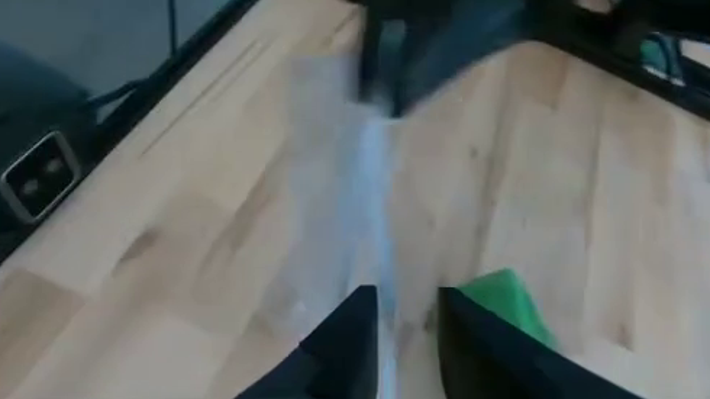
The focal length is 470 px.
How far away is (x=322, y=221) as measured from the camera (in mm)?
336

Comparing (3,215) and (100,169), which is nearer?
(3,215)

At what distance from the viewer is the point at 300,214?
33.5 centimetres

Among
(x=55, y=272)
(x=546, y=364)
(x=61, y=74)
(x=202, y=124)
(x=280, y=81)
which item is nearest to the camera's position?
(x=546, y=364)

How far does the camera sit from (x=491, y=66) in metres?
0.49

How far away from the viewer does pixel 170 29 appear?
0.41 metres

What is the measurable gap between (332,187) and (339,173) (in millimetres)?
15

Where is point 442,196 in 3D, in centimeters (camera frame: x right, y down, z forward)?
(7.0, -0.2, 37.7)

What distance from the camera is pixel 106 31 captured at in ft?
1.28

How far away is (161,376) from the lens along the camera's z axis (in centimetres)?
25.5

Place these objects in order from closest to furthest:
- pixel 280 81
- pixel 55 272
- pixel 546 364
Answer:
pixel 546 364 < pixel 55 272 < pixel 280 81

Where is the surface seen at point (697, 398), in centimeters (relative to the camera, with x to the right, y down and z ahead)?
(24.9, 14.4, 32.6)

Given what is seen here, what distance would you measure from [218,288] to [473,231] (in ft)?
0.64

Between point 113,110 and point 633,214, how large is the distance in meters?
0.44

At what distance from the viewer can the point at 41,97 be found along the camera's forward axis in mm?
289

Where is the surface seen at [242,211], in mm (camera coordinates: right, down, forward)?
(-77, 8, 325)

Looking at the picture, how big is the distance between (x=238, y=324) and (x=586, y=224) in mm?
297

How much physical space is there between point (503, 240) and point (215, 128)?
23.8cm

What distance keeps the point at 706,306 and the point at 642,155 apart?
0.16 m

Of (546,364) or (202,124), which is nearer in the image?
(546,364)

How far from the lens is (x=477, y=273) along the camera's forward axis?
342 mm

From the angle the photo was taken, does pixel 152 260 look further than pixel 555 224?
No

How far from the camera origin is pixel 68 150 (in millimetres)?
283
